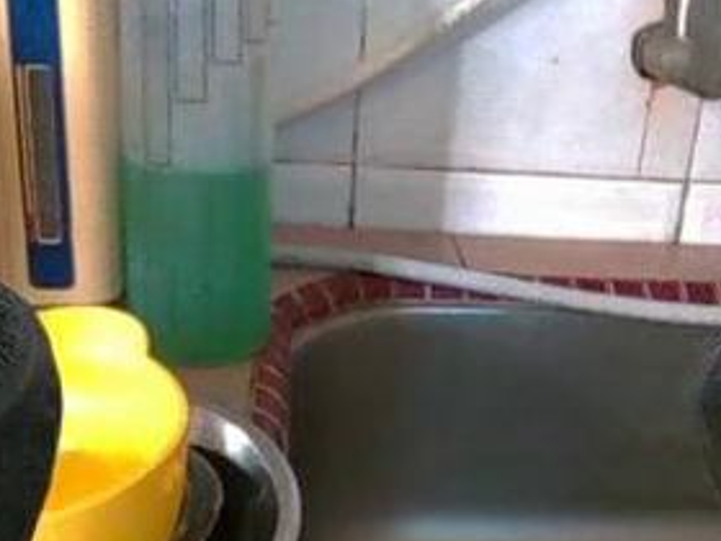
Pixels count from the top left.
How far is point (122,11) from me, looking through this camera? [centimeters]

Roughly 38.3 cm.

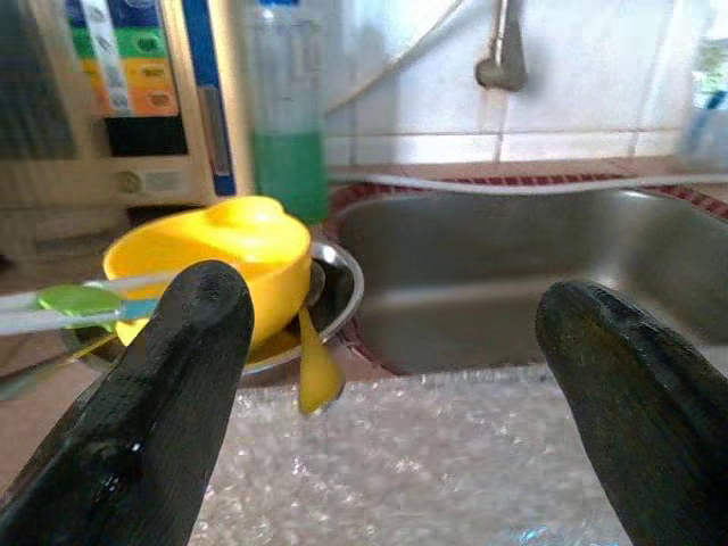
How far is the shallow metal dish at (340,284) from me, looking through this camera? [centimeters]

Roughly 28.4 cm.

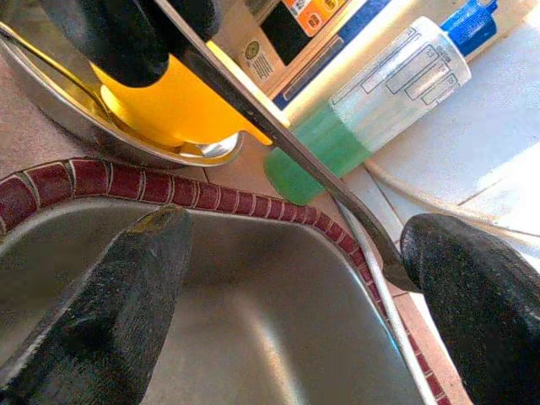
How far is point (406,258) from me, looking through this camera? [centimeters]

Roughly 9.8 cm.

